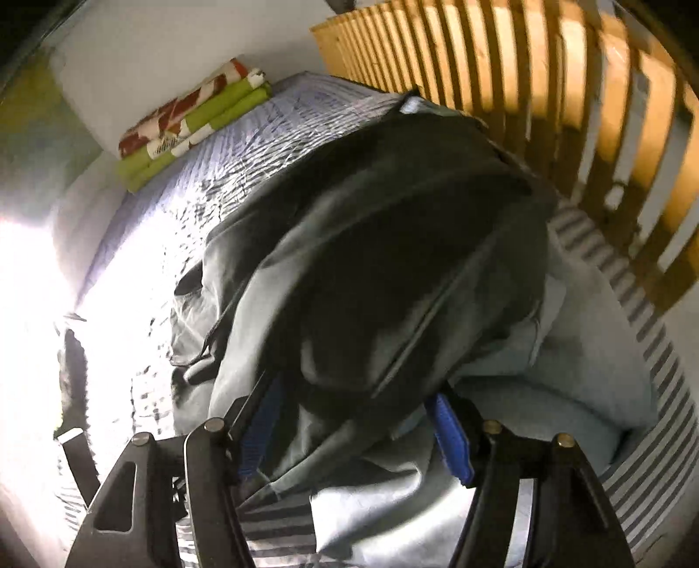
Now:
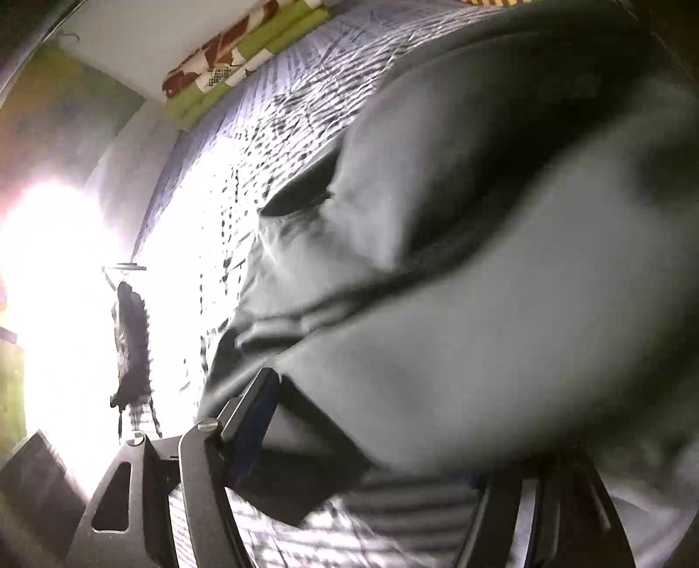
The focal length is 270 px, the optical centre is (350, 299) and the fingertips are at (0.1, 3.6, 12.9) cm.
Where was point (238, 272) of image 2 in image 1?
[159, 330]
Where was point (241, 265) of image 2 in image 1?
[161, 325]
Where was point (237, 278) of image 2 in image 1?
[158, 333]
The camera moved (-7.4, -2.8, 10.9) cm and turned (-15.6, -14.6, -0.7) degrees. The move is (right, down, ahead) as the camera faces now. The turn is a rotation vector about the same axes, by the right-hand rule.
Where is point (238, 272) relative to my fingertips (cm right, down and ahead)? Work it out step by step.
Match in image 1: (159, 330)
Lens distortion: too large to triangulate
Depth by eye ≈ 33.5 cm
Right of the camera ≈ -14.9 cm
Down from the camera ≈ -3.7 cm
Offset = (right, down, depth) - fingertips = (-14.9, -3.7, 33.5) - (0.1, 3.6, 12.9) = (-15.0, -7.3, 20.6) cm
Would closing now pinch that exact spot? no
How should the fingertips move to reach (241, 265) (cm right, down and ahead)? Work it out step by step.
Match in image 1: (161, 325)
Lens distortion: too large to triangulate
Depth by eye ≈ 33.5 cm
Right of the camera ≈ -14.5 cm
Down from the camera ≈ -4.6 cm
Offset = (right, down, depth) - fingertips = (-14.5, -4.6, 33.5) - (0.1, 3.6, 12.9) = (-14.6, -8.2, 20.6) cm
Would closing now pinch that exact spot? no
